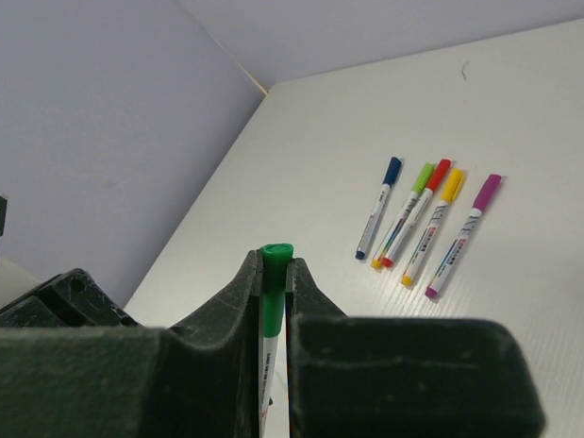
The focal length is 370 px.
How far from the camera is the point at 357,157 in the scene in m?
0.534

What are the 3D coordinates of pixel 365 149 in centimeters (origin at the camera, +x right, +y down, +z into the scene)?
(10.5, -9.9, 53.0)

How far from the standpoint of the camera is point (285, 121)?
732mm

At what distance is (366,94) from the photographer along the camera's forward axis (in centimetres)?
60.3

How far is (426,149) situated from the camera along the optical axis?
1.496 feet

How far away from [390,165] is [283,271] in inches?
14.46

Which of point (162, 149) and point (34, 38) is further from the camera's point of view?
point (162, 149)

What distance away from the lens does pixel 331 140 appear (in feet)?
1.953

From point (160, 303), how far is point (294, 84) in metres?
0.517

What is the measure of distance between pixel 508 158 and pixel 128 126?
2.197ft

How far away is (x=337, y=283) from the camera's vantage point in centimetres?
43.2

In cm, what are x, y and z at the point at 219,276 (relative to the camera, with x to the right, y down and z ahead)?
(-11.5, 9.0, 59.0)

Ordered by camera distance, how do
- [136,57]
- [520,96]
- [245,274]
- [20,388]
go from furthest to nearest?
[136,57], [520,96], [245,274], [20,388]

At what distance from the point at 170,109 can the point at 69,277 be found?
2.185 feet

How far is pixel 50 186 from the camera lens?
0.672 metres

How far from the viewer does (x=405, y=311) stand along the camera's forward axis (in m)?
0.359

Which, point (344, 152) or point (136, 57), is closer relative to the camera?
point (344, 152)

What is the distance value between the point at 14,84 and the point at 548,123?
0.778 metres

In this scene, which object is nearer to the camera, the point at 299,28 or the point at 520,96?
the point at 520,96

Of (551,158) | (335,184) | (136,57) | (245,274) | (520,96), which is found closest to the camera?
(245,274)

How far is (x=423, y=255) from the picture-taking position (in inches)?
14.75

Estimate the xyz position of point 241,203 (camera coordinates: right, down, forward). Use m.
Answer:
(-0.090, -0.028, 0.668)

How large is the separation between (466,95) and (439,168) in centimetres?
12.1
